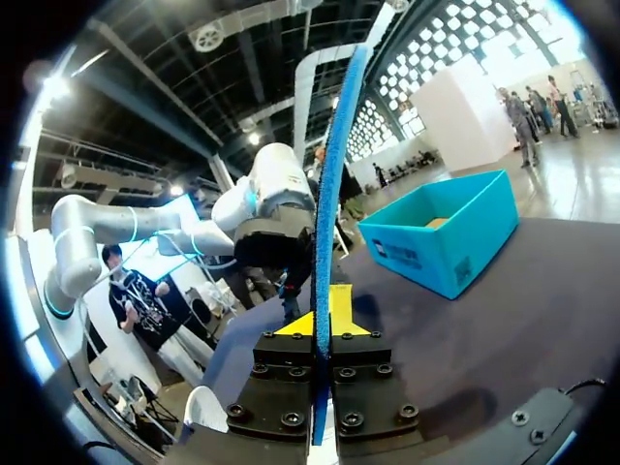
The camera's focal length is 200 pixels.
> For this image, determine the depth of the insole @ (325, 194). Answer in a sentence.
Along the camera's viewing axis, the insole @ (325, 194) is 7.3cm out.
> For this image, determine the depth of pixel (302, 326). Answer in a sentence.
Along the camera's viewing axis, pixel (302, 326) is 9.0cm out.
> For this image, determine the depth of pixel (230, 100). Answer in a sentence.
Along the camera's viewing axis, pixel (230, 100) is 426.4cm out.
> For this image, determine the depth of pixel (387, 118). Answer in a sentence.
Along the camera's viewing axis, pixel (387, 118) is 616.6cm out.
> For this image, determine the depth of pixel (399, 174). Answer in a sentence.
Along the camera's viewing axis, pixel (399, 174) is 644.1cm out.
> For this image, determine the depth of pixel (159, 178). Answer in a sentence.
Along the camera's viewing axis, pixel (159, 178) is 471.3cm out.
